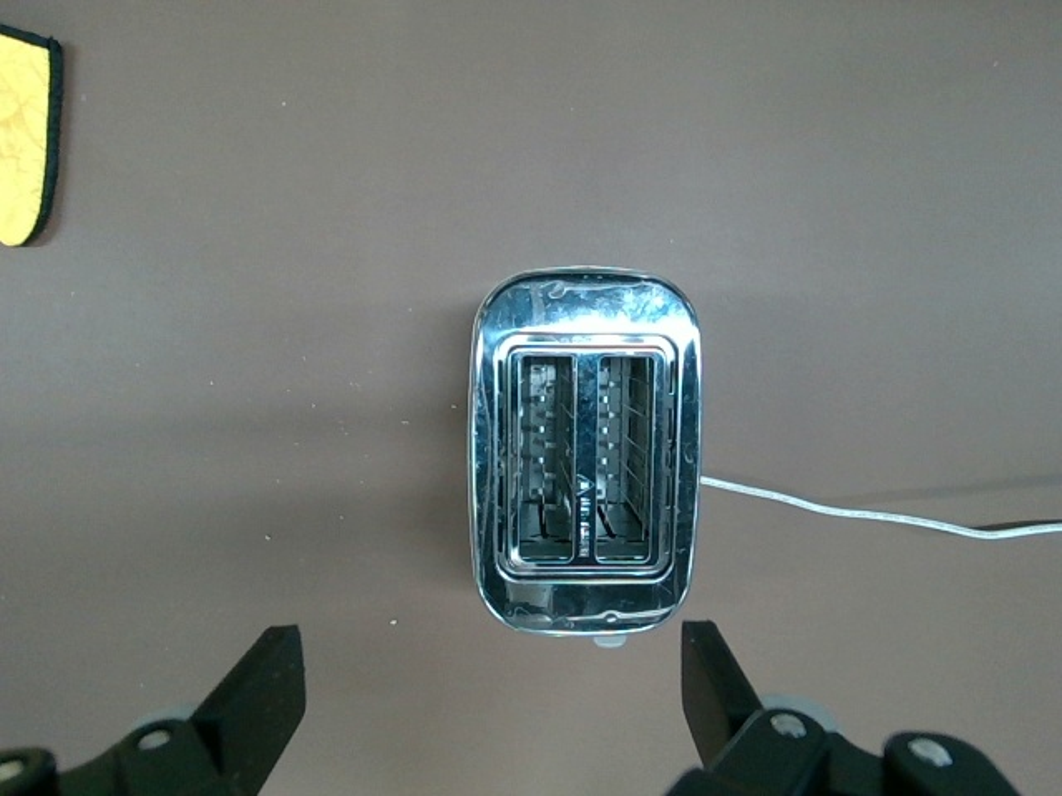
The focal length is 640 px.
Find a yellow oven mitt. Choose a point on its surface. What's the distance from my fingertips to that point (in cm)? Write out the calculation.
Where the fingertips would meet: at (492, 634), depth ≈ 16.4 cm
Yellow oven mitt: at (30, 58), depth ≈ 55.0 cm
Ahead = object depth - fingertip depth = 55.0 - 16.4 = 38.6 cm
Right of the fingertips ≈ -42.4 cm
Down from the fingertips ≈ -35.5 cm
Straight-line distance = √(ahead² + right² + down²) = √(38.6² + (-42.4)² + (-35.5)²) = 67.4 cm
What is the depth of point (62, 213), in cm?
57.7
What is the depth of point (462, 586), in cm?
62.0
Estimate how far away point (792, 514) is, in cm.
61.8
